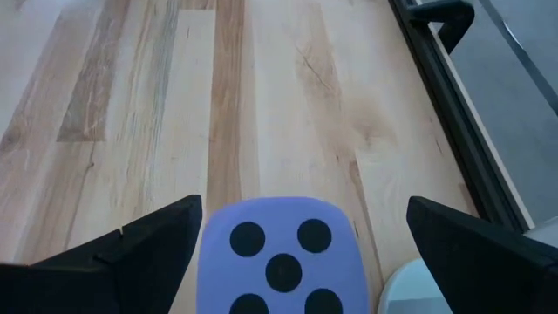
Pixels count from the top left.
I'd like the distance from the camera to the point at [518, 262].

Looks like 6 centimeters.

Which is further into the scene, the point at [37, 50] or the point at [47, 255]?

That's the point at [37, 50].

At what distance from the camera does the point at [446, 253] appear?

That's 8 centimeters.

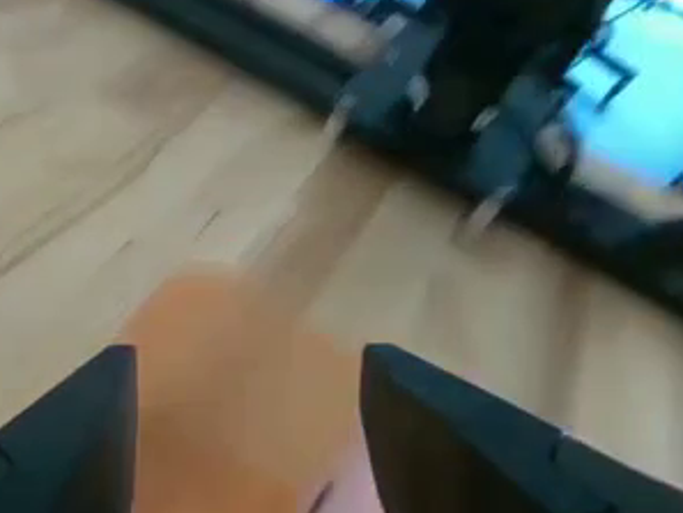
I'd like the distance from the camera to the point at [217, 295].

Looks like 25 centimeters.

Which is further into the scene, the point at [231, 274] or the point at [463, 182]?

That's the point at [463, 182].

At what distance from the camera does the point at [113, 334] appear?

That's 29 centimeters.

